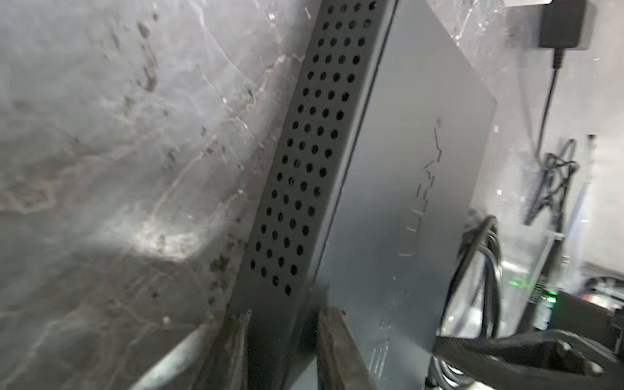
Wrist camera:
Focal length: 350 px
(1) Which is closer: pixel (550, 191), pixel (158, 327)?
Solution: Pixel (158, 327).
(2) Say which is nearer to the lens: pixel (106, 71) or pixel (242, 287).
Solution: Pixel (106, 71).
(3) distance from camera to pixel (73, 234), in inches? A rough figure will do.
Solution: 3 inches.
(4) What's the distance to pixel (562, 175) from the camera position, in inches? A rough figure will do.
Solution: 17 inches.
